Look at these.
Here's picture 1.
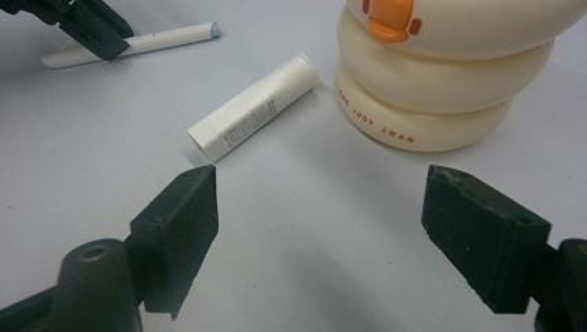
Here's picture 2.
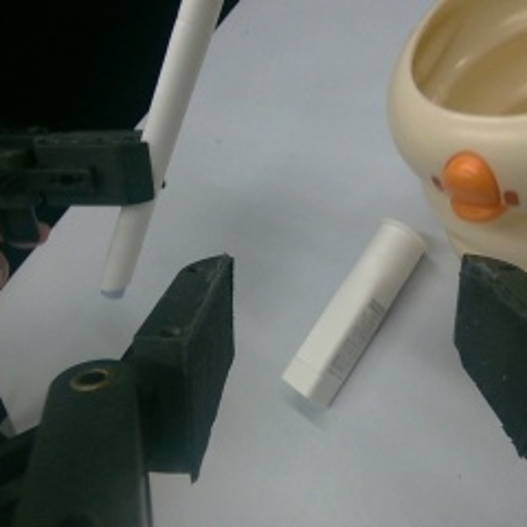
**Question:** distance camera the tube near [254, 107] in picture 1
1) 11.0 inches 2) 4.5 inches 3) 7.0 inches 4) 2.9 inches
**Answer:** 3) 7.0 inches

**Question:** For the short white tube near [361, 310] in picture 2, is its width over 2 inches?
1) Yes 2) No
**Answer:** 2) No

